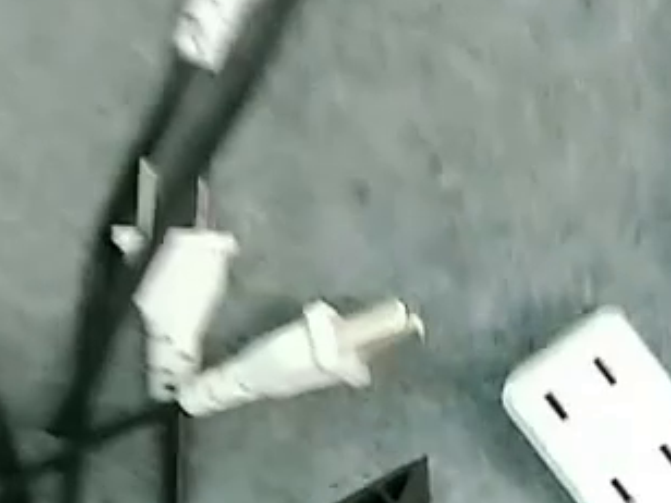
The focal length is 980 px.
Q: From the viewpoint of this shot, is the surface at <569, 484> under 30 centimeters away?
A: yep
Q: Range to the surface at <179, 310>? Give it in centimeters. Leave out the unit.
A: 22.3
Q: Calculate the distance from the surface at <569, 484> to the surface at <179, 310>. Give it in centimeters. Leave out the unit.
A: 9.3
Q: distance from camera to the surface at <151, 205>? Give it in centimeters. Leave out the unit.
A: 23.2
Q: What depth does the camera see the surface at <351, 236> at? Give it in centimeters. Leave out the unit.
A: 22.1
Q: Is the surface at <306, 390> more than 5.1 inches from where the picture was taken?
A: yep
